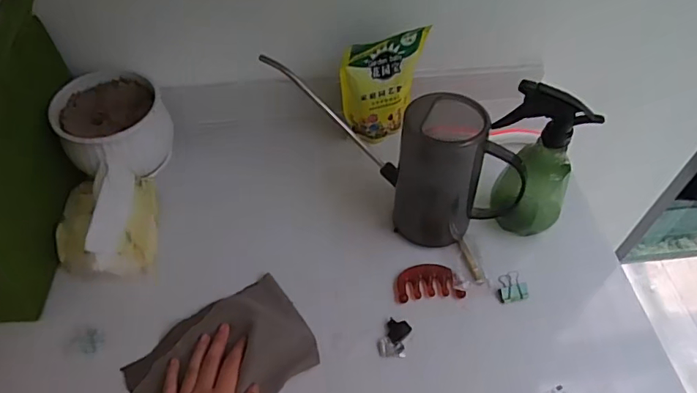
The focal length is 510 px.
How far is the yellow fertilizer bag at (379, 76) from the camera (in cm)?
68.5
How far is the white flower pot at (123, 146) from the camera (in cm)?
66.0
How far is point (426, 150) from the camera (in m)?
0.57
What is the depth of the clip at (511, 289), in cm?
59.1
